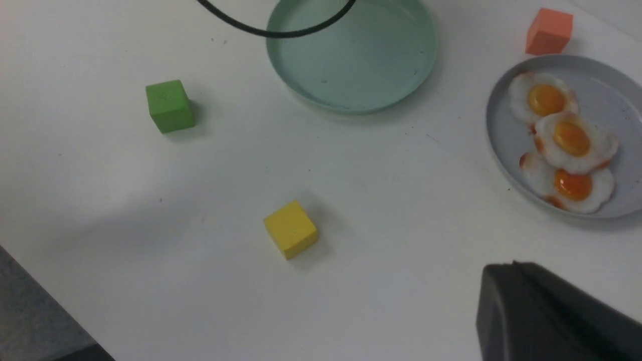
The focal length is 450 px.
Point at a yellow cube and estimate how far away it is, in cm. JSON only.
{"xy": [291, 227], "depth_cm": 39.7}
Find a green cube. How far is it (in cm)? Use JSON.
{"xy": [168, 101], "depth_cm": 44.1}
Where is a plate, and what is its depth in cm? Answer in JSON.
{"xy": [353, 66], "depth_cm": 50.2}
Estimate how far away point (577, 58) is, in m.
0.496
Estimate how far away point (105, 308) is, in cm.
40.0
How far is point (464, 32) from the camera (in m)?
0.529
